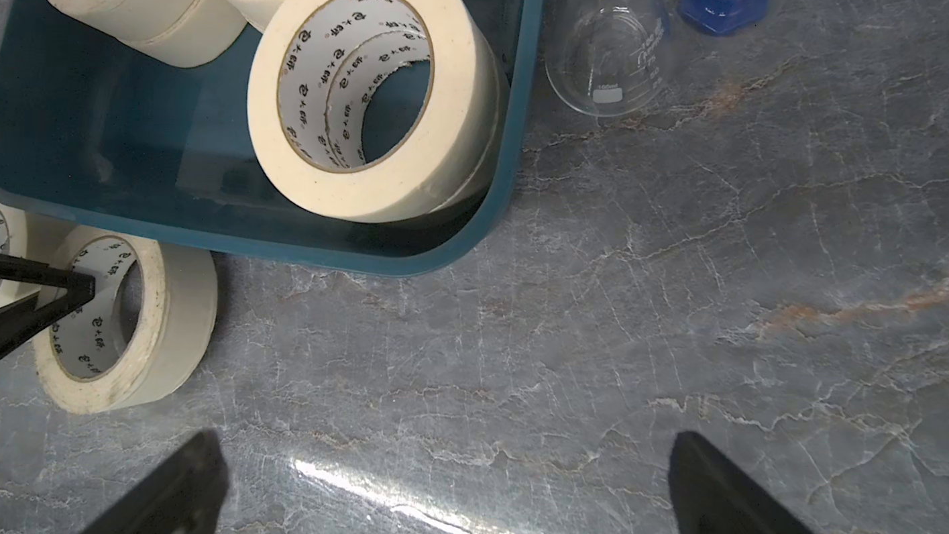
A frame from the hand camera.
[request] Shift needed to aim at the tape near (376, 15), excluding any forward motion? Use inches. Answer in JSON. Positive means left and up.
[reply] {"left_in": 1.4, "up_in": 2.5}
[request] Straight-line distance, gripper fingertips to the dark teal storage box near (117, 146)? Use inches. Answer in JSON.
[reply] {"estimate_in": 14.7}
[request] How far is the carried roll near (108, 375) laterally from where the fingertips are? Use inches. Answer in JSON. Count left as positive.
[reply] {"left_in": 7.7}
